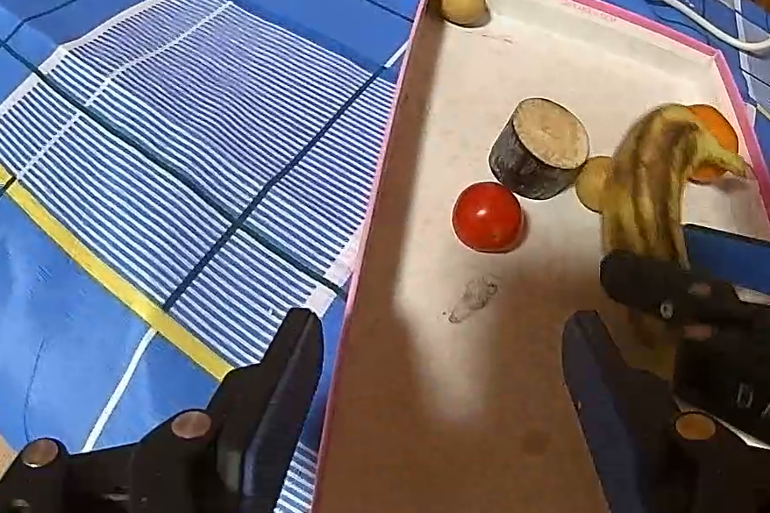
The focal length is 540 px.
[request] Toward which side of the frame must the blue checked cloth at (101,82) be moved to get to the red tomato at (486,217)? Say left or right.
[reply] right
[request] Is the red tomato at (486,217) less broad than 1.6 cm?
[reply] nope
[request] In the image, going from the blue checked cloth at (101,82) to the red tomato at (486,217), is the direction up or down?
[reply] down
